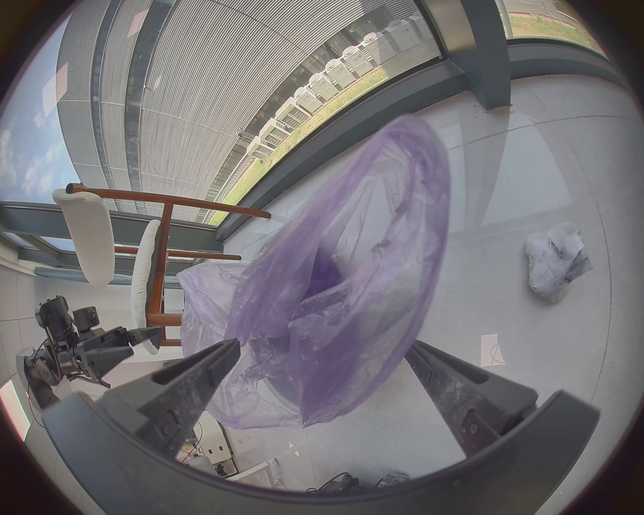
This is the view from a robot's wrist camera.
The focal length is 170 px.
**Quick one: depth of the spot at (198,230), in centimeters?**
101.5

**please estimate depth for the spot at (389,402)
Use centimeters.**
30.4

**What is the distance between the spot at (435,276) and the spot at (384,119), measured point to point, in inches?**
14.8

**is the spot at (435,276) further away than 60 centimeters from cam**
no

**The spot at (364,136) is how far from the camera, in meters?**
0.395

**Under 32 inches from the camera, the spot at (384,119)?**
yes

